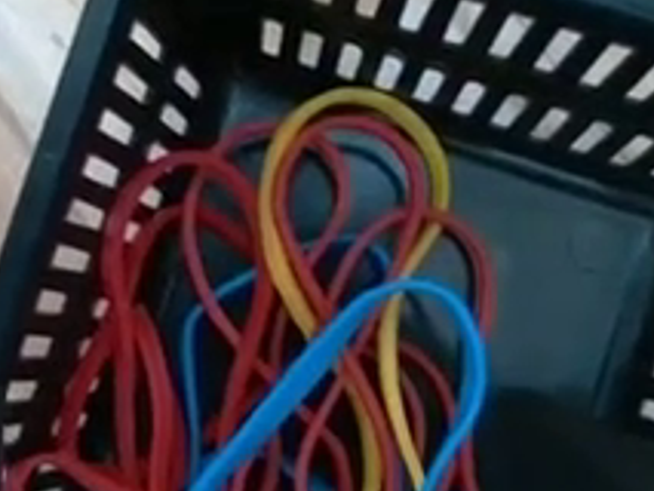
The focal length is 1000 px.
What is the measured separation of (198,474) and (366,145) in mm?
65

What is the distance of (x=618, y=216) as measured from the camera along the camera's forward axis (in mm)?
186

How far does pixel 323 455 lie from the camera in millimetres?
179

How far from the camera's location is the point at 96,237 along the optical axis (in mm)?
150

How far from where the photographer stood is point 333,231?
0.577ft

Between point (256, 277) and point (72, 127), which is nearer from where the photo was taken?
point (72, 127)

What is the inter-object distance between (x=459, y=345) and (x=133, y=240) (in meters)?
0.06

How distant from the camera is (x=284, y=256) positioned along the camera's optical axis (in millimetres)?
166

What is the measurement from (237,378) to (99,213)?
36 mm

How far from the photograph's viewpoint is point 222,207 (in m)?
0.18

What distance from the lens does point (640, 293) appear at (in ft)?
0.61

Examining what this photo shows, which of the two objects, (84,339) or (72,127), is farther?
(84,339)

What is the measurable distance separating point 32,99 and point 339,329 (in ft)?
0.24

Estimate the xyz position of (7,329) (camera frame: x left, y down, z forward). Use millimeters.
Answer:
(43, 11, 130)

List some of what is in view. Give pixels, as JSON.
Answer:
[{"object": "black mesh tray", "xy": [557, 38]}]

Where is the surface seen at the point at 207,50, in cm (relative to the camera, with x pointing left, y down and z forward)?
(2.1, -3.3, 17.0)

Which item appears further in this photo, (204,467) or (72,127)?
(204,467)

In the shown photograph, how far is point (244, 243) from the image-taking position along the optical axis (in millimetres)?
176
